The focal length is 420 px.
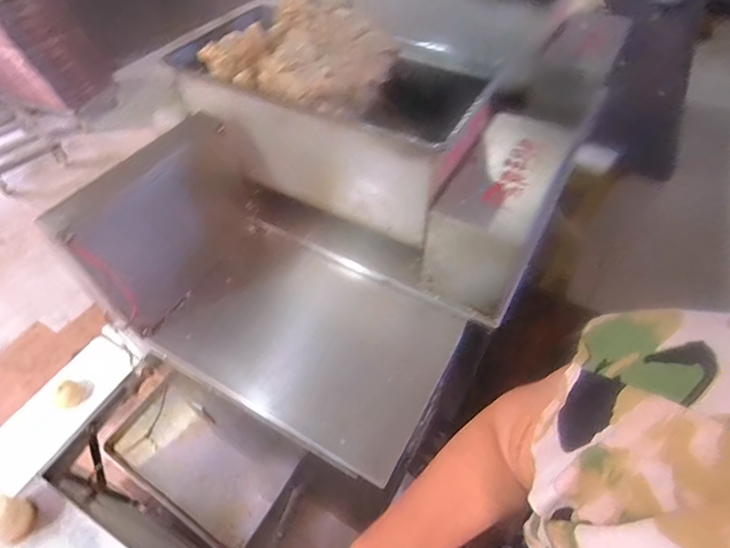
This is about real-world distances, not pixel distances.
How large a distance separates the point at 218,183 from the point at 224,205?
39mm

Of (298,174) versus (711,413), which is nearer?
(711,413)

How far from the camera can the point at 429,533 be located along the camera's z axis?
381 millimetres

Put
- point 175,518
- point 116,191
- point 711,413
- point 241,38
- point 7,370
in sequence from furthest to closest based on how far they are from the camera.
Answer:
point 7,370, point 175,518, point 116,191, point 241,38, point 711,413

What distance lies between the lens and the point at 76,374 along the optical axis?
862 millimetres

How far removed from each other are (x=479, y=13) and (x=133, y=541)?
174.6 centimetres

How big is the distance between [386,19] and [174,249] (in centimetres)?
82.7

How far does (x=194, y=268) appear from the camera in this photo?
742mm

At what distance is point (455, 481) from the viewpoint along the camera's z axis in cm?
39.5

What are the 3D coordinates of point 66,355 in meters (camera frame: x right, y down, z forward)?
(-1.358, 0.367, 1.906)

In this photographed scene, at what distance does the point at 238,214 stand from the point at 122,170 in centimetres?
18.8

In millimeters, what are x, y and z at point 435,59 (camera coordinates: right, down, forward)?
(119, -361, 706)

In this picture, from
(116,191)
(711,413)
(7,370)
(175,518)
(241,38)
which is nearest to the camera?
(711,413)

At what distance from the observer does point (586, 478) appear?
0.237 meters

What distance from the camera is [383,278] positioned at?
2.276 feet

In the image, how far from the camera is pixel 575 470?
0.243 m

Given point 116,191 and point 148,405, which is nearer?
point 116,191

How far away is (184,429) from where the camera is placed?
1.556m

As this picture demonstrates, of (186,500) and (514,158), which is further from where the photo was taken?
(186,500)

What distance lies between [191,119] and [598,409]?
0.679m

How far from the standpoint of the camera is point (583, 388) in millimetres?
274

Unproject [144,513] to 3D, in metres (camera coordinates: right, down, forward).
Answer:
(-0.706, 0.764, 1.340)

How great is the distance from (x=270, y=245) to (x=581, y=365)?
1.923ft
